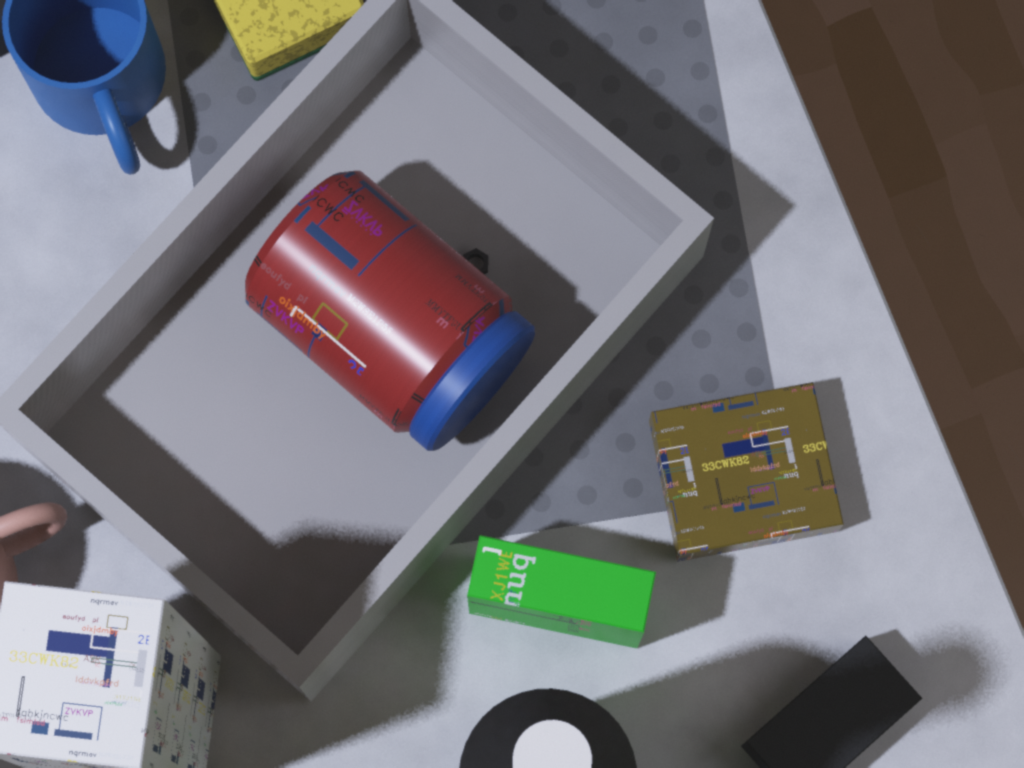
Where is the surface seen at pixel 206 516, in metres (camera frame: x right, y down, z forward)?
(-0.153, 0.066, 1.353)

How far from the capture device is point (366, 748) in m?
1.33

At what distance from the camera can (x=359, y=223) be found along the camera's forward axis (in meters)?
1.30

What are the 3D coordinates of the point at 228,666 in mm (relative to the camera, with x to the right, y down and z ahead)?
(-140, 140, 1342)

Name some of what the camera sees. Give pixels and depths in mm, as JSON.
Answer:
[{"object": "box", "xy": [560, 592], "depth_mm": 1277}]

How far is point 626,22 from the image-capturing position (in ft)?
4.62

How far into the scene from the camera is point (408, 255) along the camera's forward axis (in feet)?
4.25

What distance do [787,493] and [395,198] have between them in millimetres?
251

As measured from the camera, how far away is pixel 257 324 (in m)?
1.37

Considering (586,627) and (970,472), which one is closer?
(586,627)

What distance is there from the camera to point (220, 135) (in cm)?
139.6

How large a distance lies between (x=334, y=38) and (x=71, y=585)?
301 mm

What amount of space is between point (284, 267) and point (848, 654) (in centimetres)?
33.0

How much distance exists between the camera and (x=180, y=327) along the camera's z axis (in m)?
1.37

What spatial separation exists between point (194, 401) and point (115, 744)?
0.958ft

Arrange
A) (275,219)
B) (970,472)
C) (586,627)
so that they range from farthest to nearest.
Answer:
(970,472) > (275,219) > (586,627)

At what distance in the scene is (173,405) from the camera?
53.72 inches

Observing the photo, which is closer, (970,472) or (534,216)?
(534,216)
